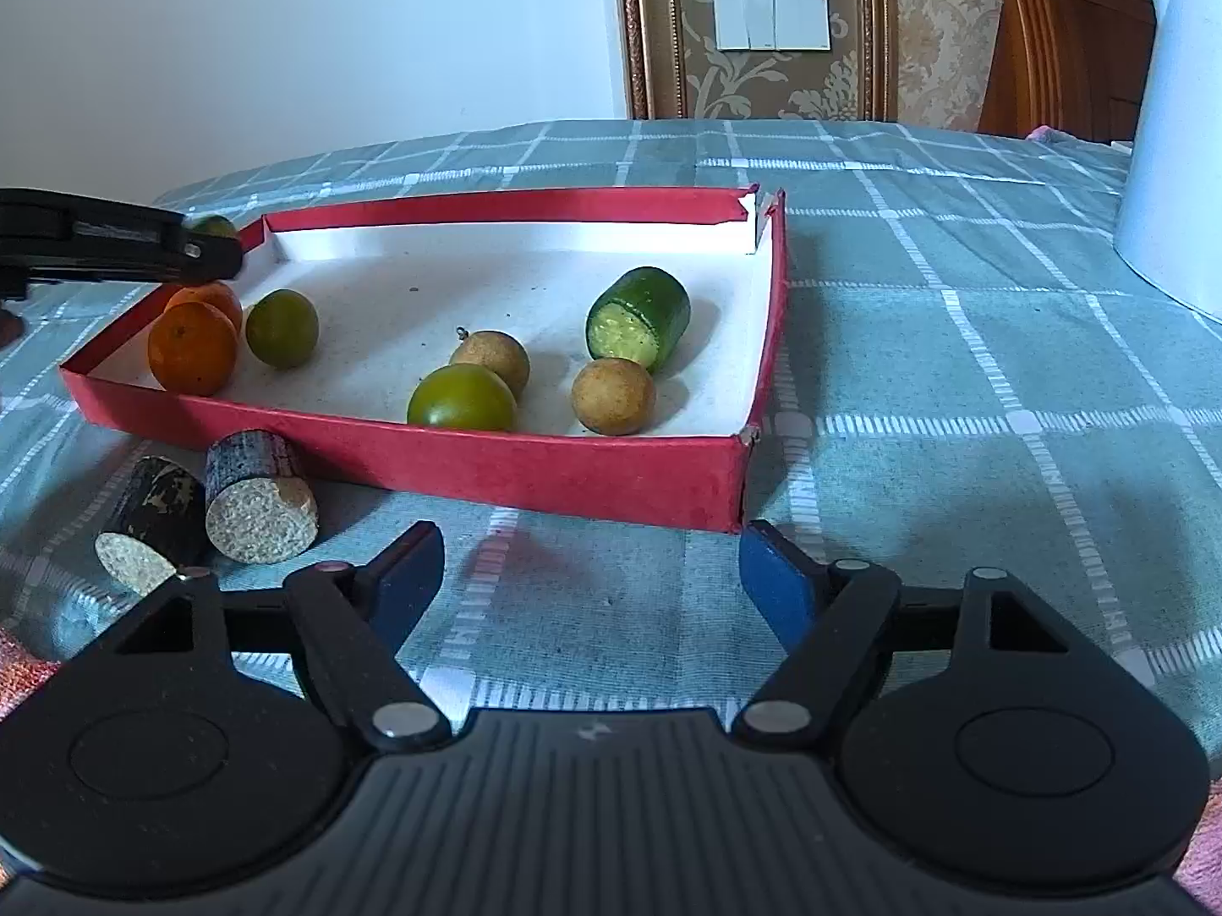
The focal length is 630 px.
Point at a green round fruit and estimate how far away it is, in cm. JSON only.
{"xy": [461, 397], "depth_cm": 18.3}
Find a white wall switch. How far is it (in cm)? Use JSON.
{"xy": [764, 21], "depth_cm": 74.6}
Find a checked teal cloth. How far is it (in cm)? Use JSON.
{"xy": [980, 368], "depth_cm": 21.8}
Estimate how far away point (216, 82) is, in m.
0.757
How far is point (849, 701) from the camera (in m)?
0.061
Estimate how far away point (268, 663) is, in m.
0.127
